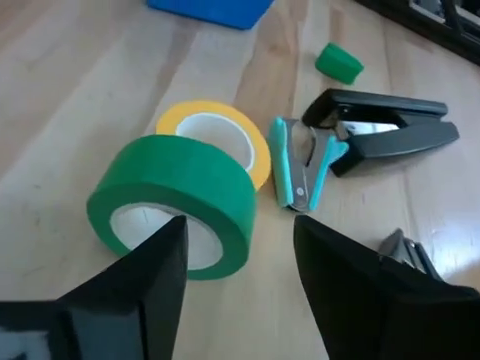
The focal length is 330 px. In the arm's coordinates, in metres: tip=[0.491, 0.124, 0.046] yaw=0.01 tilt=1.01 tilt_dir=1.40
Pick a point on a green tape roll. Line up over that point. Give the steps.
Green tape roll: at (179, 200)
Spot straight below the gripper: (236, 249)
Offset right in the image ≈ -0.025 m
Offset up in the image ≈ 0.007 m
Image right, in the arm's axes = (cos(yaw), sin(yaw)) = (cos(0.01), sin(0.01)) = (1.000, 0.010)
Image up, in the arm's axes = (-sin(yaw), cos(yaw)) = (-0.010, 1.000)
Move = offset right · image right + offset up · image up = -0.025 · (1.000, 0.010) + 0.007 · (-0.010, 1.000) = (-0.025, 0.007) m
Goal = tip + move = (0.491, 0.124) + (-0.025, 0.007) = (0.466, 0.131) m
Length of the move = √((-0.025)² + 0.007²) = 0.026 m
Lined up already (within 0.02 m)? 0.026 ≥ 0.02, so no
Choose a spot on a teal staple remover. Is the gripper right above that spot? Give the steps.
Teal staple remover: at (300, 175)
Spot straight below the gripper: (236, 249)
Offset right in the image ≈ 0.050 m
Offset up in the image ≈ 0.063 m
Image right, in the arm's axes = (cos(yaw), sin(yaw)) = (cos(0.01), sin(0.01)) = (1.000, 0.010)
Image up, in the arm's axes = (-sin(yaw), cos(yaw)) = (-0.010, 1.000)
Move = offset right · image right + offset up · image up = 0.050 · (1.000, 0.010) + 0.063 · (-0.010, 1.000) = (0.049, 0.064) m
Goal = tip + move = (0.491, 0.124) + (0.049, 0.064) = (0.540, 0.188) m
Length of the move = √(0.049² + 0.064²) = 0.081 m
Lined up (within 0.02 m)? 0.081 ≥ 0.02, so no
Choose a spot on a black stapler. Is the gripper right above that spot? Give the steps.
Black stapler: at (389, 115)
Spot straight below the gripper: (236, 249)
Offset right in the image ≈ 0.124 m
Offset up in the image ≈ 0.124 m
Image right, in the arm's axes = (cos(yaw), sin(yaw)) = (cos(0.01), sin(0.01)) = (1.000, 0.010)
Image up, in the arm's axes = (-sin(yaw), cos(yaw)) = (-0.010, 1.000)
Move = offset right · image right + offset up · image up = 0.124 · (1.000, 0.010) + 0.124 · (-0.010, 1.000) = (0.123, 0.125) m
Goal = tip + move = (0.491, 0.124) + (0.123, 0.125) = (0.614, 0.249) m
Length of the move = √(0.123² + 0.125²) = 0.175 m
Lined up (within 0.02 m)? 0.175 ≥ 0.02, so no
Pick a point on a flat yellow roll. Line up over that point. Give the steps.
Flat yellow roll: at (224, 135)
Spot straight below the gripper: (236, 249)
Offset right in the image ≈ 0.003 m
Offset up in the image ≈ 0.078 m
Image right, in the arm's axes = (cos(yaw), sin(yaw)) = (cos(0.01), sin(0.01)) = (1.000, 0.010)
Image up, in the arm's axes = (-sin(yaw), cos(yaw)) = (-0.010, 1.000)
Move = offset right · image right + offset up · image up = 0.003 · (1.000, 0.010) + 0.078 · (-0.010, 1.000) = (0.002, 0.078) m
Goal = tip + move = (0.491, 0.124) + (0.002, 0.078) = (0.493, 0.202) m
Length of the move = √(0.002² + 0.078²) = 0.078 m
Lined up already (within 0.02 m)? 0.078 ≥ 0.02, so no
